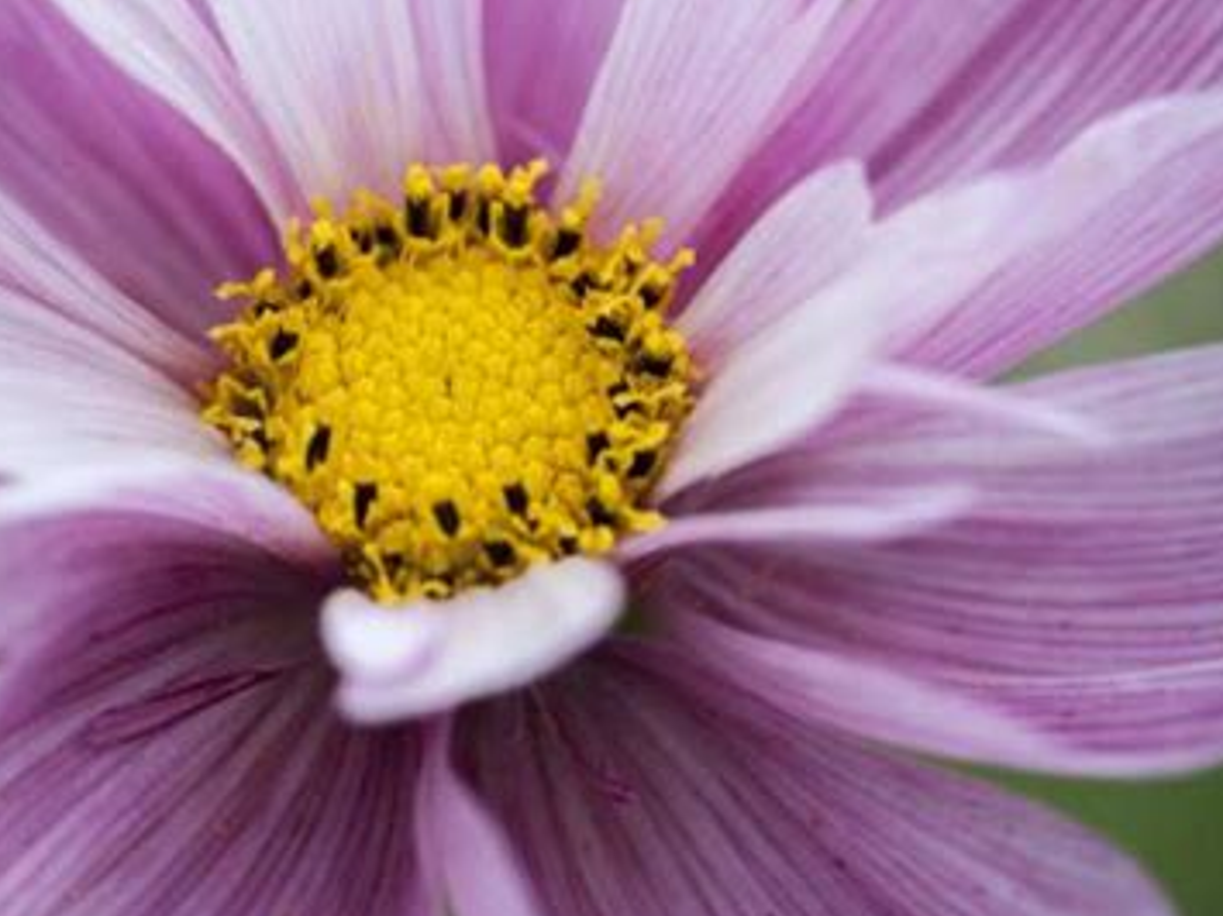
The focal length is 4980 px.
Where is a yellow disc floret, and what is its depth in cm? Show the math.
Position in the image: (459, 377)
Edges: (204, 394), (690, 370)
Apparent span = √((690 - 204)² + (394 - 370)²) = 487 px
Real span ≈ 1.5 cm
Distance from the camera = focal length × real span / apparent span = 4980 × 1.5 / 487 = 15.3 cm
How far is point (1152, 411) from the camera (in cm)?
15.0
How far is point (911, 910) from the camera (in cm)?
14.6
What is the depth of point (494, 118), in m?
0.168
